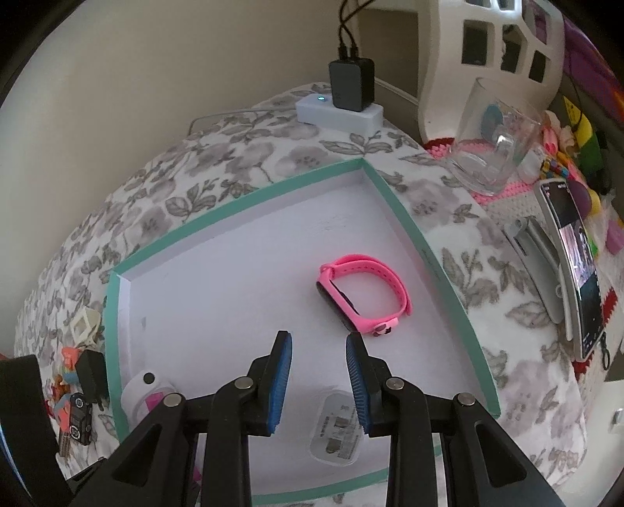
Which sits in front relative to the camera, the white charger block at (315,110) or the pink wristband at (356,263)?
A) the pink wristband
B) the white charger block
A)
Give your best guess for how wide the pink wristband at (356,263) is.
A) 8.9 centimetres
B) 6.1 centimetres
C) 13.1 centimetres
B)
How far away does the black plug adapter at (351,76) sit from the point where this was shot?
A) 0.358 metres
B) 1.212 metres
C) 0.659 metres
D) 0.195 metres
D)
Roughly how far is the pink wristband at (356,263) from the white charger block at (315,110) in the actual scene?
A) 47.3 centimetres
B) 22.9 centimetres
B)
